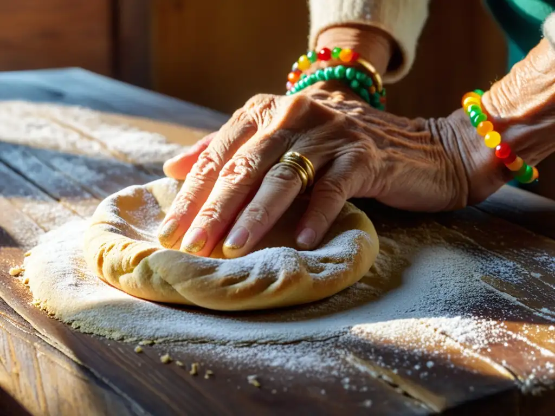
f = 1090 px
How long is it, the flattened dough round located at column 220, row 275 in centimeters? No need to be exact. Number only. 15
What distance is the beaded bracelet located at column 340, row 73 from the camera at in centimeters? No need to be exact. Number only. 74
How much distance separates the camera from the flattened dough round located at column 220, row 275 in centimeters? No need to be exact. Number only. 57
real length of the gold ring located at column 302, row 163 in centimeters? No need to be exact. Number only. 2
